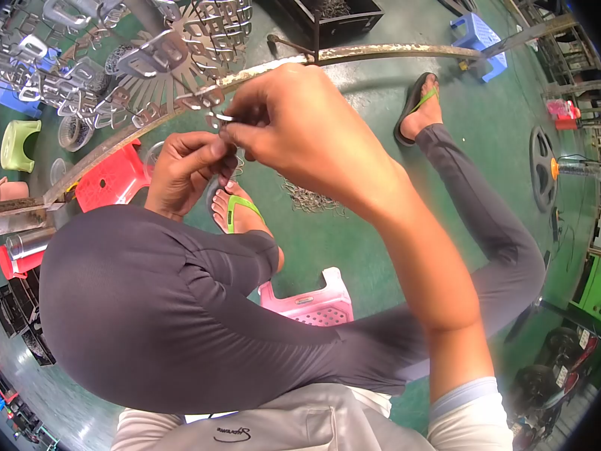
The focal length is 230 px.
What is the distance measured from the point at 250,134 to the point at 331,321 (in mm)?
469

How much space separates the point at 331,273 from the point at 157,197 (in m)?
0.486

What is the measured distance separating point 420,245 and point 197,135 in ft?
0.792

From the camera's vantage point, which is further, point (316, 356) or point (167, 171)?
point (316, 356)

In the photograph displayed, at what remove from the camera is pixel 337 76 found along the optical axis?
1.793 ft

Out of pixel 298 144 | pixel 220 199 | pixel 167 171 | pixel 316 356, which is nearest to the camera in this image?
pixel 298 144

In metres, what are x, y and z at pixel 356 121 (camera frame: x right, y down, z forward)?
(0.038, -0.068, 0.139)

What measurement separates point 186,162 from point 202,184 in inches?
2.52

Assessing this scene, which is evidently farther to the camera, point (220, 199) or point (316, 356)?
point (220, 199)

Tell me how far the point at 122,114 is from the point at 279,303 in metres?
0.486

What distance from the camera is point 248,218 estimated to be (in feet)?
1.653

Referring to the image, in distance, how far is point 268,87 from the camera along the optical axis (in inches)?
5.01

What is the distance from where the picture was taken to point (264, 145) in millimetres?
147

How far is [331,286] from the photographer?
0.543m

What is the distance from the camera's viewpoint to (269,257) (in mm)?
451

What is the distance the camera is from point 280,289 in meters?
0.616

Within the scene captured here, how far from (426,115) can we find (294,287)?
609 millimetres

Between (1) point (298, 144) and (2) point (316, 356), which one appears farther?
(2) point (316, 356)

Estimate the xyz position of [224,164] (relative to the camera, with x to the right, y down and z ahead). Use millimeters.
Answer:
(-84, -68, 242)

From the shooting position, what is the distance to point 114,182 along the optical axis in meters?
0.429

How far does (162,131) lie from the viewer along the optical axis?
0.517m

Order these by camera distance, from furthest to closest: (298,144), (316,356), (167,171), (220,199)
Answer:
(220,199) → (316,356) → (167,171) → (298,144)

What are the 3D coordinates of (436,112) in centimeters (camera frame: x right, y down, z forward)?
(38.6, -31.1, 50.9)
